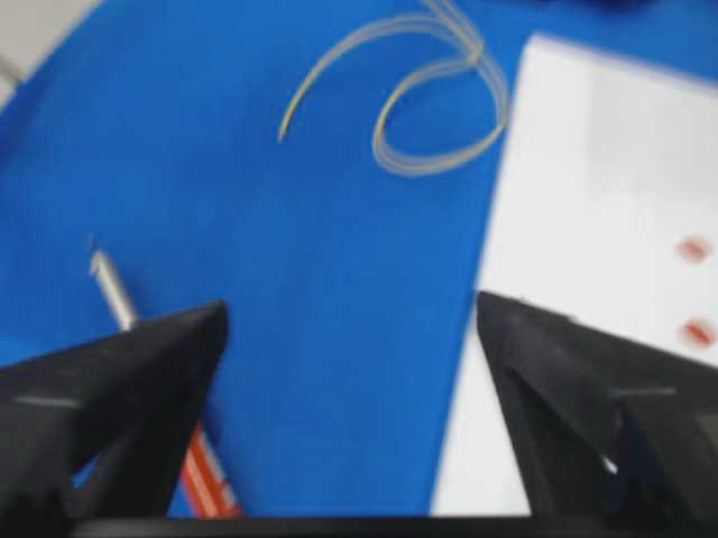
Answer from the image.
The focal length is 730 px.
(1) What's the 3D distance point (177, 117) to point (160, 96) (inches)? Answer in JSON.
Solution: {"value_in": 0.8}
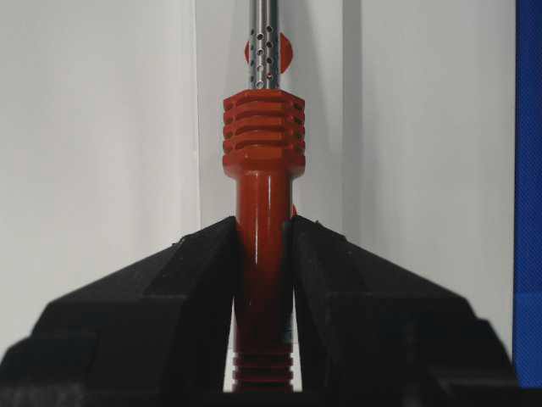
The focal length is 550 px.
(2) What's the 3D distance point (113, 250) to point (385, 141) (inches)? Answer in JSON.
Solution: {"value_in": 4.8}
